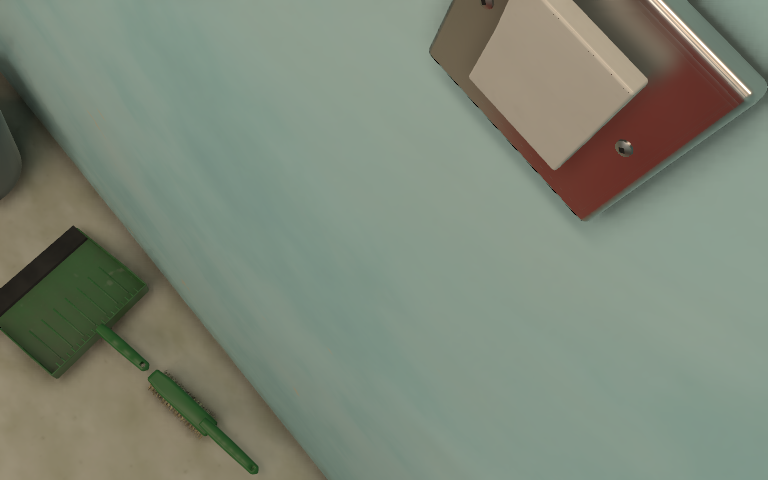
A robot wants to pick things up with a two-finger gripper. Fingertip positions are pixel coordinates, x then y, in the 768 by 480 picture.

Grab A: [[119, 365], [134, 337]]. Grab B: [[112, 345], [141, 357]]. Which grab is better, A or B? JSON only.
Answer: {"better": "A", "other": "too_narrow"}

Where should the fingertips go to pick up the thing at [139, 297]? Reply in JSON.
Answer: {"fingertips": [[111, 353], [118, 329]]}

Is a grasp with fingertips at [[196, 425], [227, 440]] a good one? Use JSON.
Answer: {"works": false, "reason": "too_narrow"}

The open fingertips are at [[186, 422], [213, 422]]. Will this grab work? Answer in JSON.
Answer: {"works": false, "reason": "too_narrow"}

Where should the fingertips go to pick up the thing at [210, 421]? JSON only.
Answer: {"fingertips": [[193, 434], [214, 412]]}

